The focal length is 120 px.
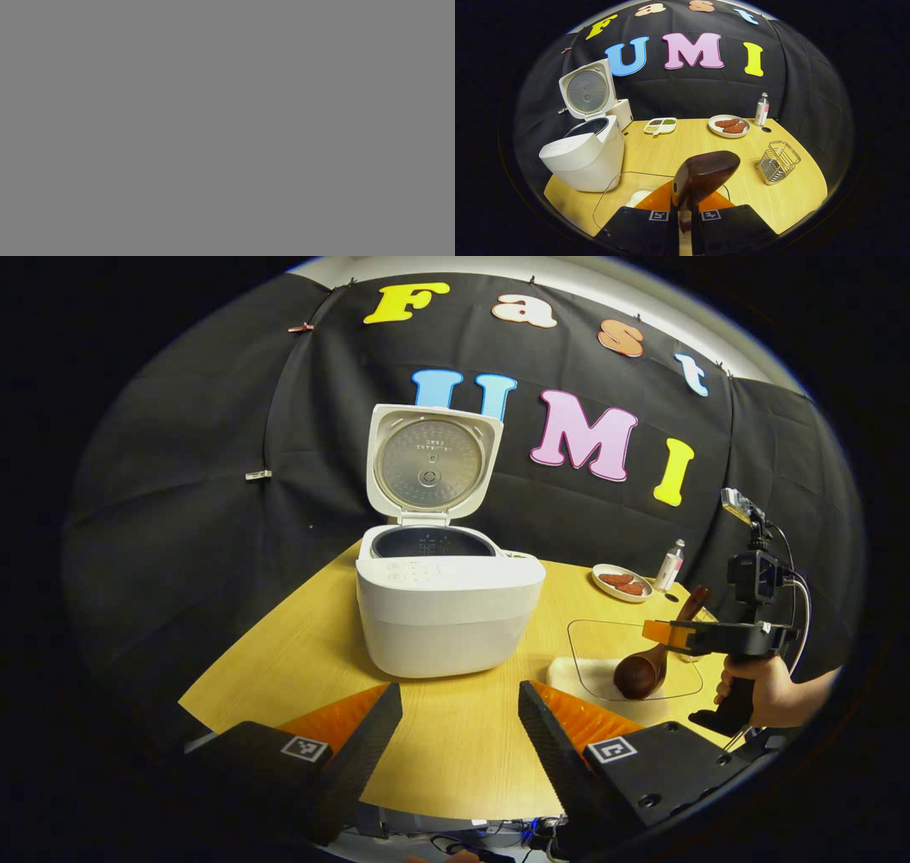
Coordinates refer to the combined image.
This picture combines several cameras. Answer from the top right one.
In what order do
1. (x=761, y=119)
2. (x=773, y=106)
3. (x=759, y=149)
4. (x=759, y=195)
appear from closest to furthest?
(x=759, y=195)
(x=759, y=149)
(x=761, y=119)
(x=773, y=106)

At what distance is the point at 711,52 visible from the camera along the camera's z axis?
52.3 centimetres

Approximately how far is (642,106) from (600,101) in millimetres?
363

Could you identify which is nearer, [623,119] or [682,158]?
[682,158]

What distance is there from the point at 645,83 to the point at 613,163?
0.568 meters

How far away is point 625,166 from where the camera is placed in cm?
33.5

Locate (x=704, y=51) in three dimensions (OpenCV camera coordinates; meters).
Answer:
(0.129, -0.540, 0.521)

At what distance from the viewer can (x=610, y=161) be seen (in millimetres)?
239

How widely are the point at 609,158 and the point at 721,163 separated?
0.281 m

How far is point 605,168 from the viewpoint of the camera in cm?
21.4

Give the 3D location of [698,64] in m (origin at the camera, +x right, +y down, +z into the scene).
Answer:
(0.090, -0.455, 0.569)

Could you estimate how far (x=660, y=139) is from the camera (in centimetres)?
48.1

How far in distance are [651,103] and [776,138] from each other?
75.0 cm

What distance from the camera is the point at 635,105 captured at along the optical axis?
69.4 centimetres

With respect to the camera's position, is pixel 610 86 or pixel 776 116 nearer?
pixel 610 86

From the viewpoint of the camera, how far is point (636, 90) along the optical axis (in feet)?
2.102

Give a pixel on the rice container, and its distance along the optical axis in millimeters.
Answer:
(611, 199), 211 millimeters

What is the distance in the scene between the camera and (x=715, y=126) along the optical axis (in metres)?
0.548
